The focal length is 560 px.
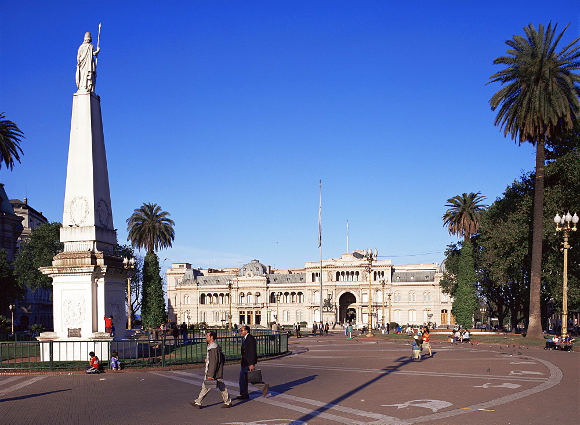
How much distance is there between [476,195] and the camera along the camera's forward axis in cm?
6488

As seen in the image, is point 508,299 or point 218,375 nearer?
point 218,375

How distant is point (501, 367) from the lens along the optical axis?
1952 cm

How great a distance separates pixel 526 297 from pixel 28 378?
42330 mm

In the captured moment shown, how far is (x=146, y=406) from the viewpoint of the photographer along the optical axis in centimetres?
1227

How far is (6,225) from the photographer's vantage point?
56.9 m

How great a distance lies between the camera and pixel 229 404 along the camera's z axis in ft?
39.4

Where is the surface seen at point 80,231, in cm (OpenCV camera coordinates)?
(-809, 72, 2155)

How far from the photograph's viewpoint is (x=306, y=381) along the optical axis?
53.1 ft

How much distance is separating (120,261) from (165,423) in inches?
501

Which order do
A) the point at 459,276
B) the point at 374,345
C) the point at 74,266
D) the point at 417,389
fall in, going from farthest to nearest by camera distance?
the point at 459,276 → the point at 374,345 → the point at 74,266 → the point at 417,389

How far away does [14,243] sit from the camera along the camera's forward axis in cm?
5875

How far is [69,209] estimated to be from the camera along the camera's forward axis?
859 inches

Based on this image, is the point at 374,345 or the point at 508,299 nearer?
the point at 374,345

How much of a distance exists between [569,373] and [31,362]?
18155 mm

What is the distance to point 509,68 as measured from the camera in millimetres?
37375

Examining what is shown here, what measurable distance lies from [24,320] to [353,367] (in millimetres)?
67147

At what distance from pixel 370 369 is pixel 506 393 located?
681cm

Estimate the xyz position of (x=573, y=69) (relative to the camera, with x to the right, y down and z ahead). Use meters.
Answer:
(18.32, -9.25, 36.03)

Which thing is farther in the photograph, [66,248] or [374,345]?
[374,345]

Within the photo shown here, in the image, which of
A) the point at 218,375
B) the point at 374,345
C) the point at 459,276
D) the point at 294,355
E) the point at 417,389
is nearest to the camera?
the point at 218,375

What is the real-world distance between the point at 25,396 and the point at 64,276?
7.93m

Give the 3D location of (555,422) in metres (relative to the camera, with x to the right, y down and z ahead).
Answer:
(4.82, 3.82, 10.12)
